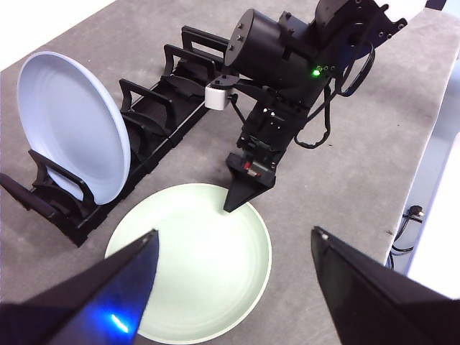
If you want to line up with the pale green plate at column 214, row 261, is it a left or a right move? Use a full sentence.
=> The pale green plate at column 214, row 261 is positioned to the gripper's left.
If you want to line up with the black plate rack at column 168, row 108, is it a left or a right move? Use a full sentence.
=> The black plate rack at column 168, row 108 is positioned to the gripper's left.
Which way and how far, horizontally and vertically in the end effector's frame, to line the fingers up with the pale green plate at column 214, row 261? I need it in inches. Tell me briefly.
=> Go 1.0 in to the left and 6.9 in down.
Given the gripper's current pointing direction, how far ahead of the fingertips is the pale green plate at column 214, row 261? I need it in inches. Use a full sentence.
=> Counting only the direction the gripper points, the pale green plate at column 214, row 261 is ahead of the jaw tips by 8.9 in.
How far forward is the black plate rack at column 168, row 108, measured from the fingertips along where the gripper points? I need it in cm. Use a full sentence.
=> In the pointing direction, the distance still to close between the jaws and the black plate rack at column 168, row 108 is 38.1 cm.
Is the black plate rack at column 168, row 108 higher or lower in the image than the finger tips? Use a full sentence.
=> In the image, the black plate rack at column 168, row 108 appears higher than the finger tips.
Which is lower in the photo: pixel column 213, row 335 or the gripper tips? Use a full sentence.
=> Pixel column 213, row 335 is lower in the photo.
